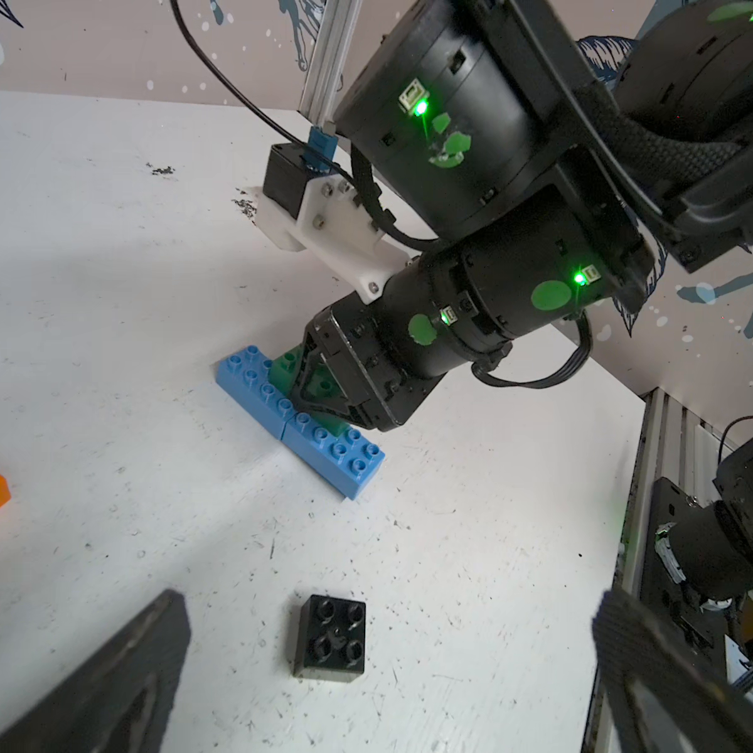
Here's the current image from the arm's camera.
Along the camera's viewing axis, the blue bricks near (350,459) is 29 cm out.
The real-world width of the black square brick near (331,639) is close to 3 cm.
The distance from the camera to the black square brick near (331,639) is 21 cm.
